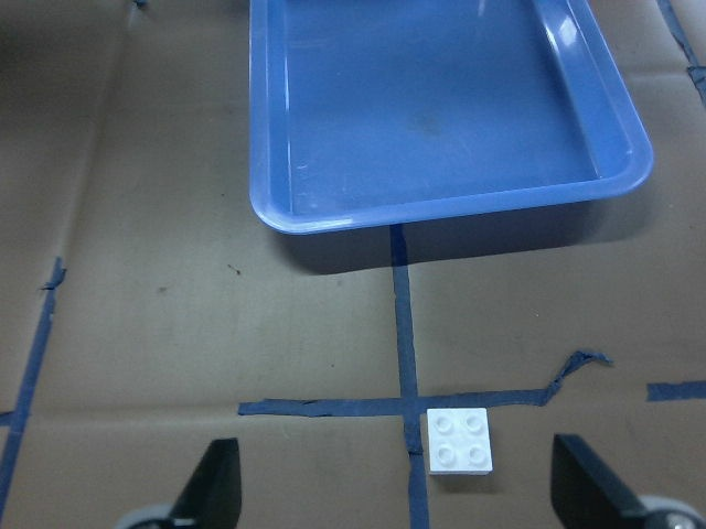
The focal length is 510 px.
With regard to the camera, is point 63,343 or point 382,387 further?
point 63,343

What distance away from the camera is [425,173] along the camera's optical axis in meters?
0.370

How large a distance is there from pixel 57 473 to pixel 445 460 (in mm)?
226

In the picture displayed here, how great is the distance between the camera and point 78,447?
12.00 inches

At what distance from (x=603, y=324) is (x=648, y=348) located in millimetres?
27

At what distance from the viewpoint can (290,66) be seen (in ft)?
1.419

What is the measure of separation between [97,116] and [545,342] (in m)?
0.393

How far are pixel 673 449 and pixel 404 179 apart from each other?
23.3 centimetres

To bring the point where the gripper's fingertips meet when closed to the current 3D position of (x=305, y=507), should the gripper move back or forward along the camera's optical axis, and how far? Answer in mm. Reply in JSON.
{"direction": "forward", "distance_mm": 120}

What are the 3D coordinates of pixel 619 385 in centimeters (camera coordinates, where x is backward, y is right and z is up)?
(-29.4, 15.0, -7.2)

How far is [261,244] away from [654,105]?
12.20 inches

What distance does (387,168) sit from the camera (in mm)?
376

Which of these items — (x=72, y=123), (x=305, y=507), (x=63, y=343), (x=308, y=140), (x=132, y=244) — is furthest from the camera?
(x=72, y=123)

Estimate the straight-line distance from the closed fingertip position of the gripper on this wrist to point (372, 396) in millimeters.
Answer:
145

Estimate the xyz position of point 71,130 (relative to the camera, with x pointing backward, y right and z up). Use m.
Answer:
(-0.424, -0.240, 0.109)

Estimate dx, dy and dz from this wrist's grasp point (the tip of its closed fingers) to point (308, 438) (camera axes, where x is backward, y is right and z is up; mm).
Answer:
(-136, -41, -43)

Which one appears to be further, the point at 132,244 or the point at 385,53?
the point at 385,53

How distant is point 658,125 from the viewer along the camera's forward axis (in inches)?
14.70

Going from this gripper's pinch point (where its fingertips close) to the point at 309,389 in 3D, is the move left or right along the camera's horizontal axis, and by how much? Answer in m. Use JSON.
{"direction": "left", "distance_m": 0.041}

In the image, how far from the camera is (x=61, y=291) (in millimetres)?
355

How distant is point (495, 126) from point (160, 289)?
27.0 cm

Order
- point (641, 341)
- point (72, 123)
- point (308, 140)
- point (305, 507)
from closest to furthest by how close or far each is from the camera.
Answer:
point (305, 507), point (641, 341), point (308, 140), point (72, 123)

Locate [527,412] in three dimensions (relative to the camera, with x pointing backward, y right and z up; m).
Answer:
(-0.291, 0.096, -0.087)

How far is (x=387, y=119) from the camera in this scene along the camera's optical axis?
39.6cm

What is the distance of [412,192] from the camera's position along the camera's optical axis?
364 millimetres

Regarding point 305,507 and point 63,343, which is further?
point 63,343

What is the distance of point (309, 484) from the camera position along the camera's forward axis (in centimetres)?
28.4
